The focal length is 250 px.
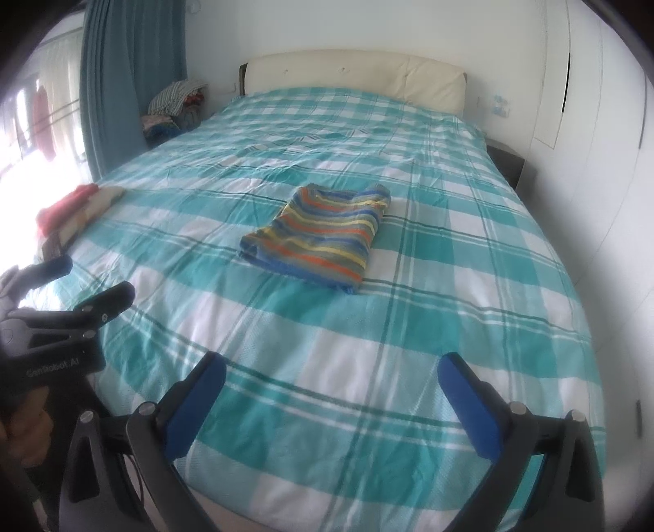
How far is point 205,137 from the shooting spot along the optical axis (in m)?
1.038

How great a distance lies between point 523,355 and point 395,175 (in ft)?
1.594

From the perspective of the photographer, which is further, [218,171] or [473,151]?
[473,151]

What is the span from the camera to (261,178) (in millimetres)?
558

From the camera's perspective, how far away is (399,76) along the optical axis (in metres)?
1.142

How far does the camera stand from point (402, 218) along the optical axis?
1.421 feet

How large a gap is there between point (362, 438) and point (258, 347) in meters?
0.143

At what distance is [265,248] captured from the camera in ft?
1.099

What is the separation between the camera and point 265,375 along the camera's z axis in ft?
0.778

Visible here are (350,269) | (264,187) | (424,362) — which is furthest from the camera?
(264,187)

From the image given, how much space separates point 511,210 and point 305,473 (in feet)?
2.094

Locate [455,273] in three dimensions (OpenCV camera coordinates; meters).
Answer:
(0.187, -0.012, 0.345)

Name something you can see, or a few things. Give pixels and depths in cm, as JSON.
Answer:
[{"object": "dark nightstand", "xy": [509, 162], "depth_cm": 113.3}, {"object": "cream headboard", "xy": [356, 78], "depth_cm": 120.7}]

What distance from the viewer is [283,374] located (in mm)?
240

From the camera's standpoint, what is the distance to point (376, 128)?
3.340ft

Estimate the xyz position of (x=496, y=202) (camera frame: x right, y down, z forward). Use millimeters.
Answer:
(408, -194, 500)

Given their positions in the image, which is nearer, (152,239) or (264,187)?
(152,239)

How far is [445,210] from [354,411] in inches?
16.55
